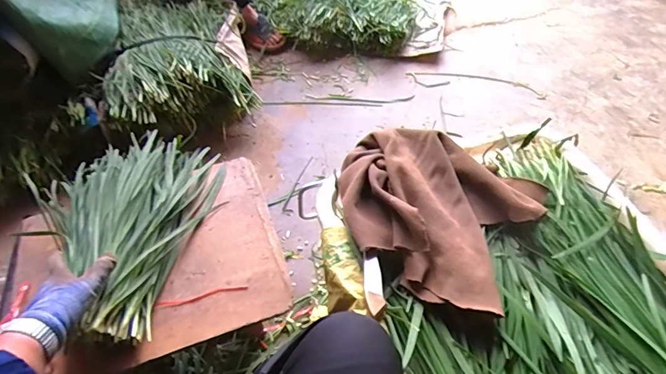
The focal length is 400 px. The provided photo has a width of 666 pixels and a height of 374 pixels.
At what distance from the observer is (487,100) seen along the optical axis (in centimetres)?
134.9

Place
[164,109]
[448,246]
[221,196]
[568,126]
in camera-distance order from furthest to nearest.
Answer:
[568,126]
[164,109]
[221,196]
[448,246]

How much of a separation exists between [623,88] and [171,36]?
4.838 feet

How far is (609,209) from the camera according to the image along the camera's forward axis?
652mm

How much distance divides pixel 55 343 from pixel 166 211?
0.27m

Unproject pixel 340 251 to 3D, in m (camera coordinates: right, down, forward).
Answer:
(0.011, 0.094, 0.582)

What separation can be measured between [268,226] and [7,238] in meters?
0.73

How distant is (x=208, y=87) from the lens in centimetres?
111.8

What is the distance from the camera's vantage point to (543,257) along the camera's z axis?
59.6 cm

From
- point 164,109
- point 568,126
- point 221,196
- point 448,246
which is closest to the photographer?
point 448,246

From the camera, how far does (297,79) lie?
4.695 feet

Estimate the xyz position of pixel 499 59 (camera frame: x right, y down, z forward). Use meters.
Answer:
(0.609, -0.467, 1.477)

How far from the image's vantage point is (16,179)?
1035 millimetres

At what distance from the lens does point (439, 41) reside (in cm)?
153.0

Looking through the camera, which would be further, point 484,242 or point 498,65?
point 498,65

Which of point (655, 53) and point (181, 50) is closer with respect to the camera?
point (181, 50)

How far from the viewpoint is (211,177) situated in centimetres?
80.2

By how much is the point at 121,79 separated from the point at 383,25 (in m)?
0.88

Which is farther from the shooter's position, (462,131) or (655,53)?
(655,53)

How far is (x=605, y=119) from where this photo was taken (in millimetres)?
1291

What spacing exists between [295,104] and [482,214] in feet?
2.92

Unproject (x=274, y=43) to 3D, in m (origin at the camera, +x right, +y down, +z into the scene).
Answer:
(-0.215, -0.528, 1.483)

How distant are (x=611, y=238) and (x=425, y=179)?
0.28 m
